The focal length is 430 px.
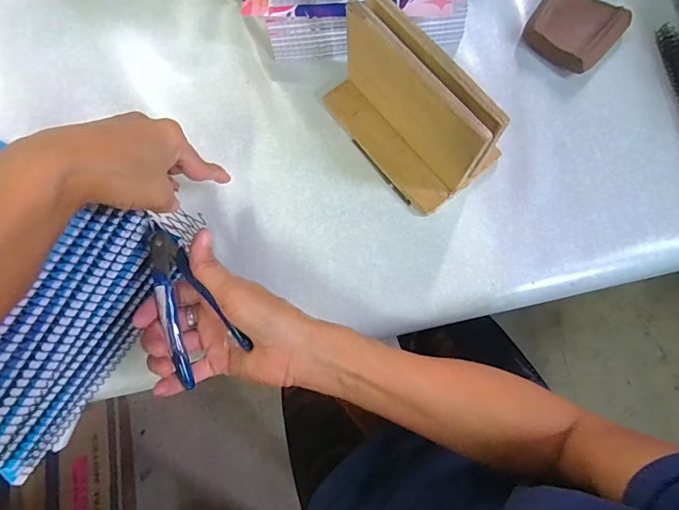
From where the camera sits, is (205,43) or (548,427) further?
(205,43)

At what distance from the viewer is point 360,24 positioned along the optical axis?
1.074ft

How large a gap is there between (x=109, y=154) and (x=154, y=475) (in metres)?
1.160

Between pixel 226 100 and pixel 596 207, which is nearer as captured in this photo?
pixel 596 207

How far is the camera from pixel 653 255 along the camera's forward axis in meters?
0.388

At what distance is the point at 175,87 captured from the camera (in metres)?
0.440

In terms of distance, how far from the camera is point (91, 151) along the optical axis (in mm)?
243

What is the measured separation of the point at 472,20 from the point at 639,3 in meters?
0.193

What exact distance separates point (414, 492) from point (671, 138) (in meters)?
0.447

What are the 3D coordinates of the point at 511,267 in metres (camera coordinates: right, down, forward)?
(0.160, 0.010, 0.387)

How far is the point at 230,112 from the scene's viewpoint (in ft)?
1.411

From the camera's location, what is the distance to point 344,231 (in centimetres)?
40.0

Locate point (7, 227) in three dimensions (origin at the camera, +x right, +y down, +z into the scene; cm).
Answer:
(-14.9, -1.4, 20.6)

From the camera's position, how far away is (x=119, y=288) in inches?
13.51

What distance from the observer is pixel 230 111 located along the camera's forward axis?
430 millimetres

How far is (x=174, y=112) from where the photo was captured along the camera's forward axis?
43.2cm

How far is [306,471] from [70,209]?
0.458m

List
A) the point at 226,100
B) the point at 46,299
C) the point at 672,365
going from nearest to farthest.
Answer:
1. the point at 46,299
2. the point at 226,100
3. the point at 672,365

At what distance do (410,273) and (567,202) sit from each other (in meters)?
0.169

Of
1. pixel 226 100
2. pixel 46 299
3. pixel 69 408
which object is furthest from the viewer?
pixel 226 100

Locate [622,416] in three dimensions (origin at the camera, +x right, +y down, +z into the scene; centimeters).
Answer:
(77.4, 43.8, 115.5)

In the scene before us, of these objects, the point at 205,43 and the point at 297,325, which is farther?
the point at 205,43

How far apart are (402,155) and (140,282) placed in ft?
0.822
